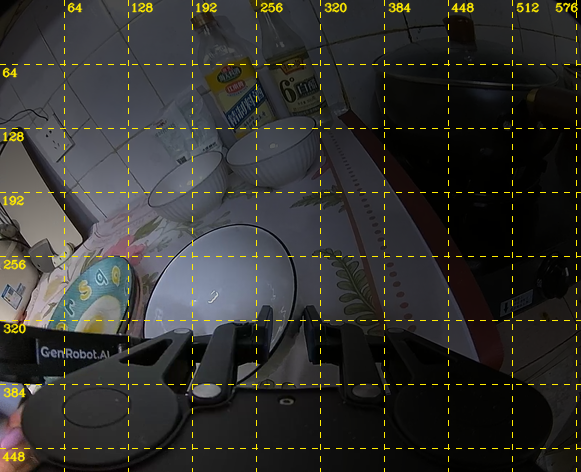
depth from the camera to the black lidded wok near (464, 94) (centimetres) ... 16.8
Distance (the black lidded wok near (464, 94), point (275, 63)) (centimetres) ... 27.1
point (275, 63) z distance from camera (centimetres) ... 32.6
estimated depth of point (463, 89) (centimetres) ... 16.4
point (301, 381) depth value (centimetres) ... 16.8
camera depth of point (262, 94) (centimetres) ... 36.0
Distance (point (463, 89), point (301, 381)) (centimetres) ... 27.0
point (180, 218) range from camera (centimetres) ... 32.4
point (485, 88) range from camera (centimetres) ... 15.0
